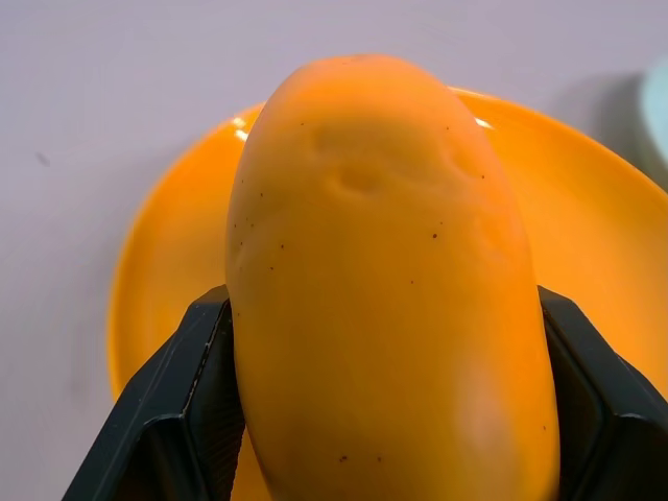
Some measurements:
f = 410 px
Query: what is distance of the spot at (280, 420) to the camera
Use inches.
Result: 2.4 inches
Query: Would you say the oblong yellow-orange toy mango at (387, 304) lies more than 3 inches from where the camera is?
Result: no
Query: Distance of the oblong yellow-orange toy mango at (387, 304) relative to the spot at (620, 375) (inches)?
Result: 1.5 inches
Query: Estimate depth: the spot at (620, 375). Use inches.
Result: 2.5 inches
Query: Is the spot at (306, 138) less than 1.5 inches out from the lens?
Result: no
